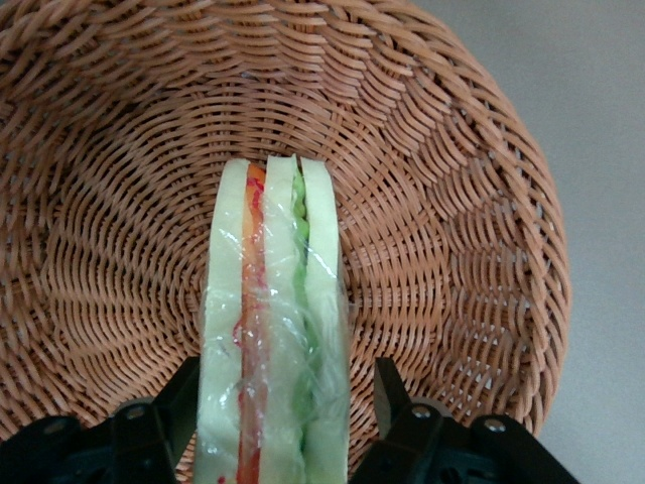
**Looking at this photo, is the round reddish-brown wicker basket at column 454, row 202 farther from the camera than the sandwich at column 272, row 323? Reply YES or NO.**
YES.

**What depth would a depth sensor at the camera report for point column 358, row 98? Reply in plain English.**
Around 18.2 cm.

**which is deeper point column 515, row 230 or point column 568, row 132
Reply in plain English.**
point column 568, row 132

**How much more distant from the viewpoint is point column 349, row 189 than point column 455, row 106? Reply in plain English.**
Roughly 4.0 cm farther from the camera.

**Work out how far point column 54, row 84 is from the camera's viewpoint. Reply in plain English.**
It's 16.9 cm away.

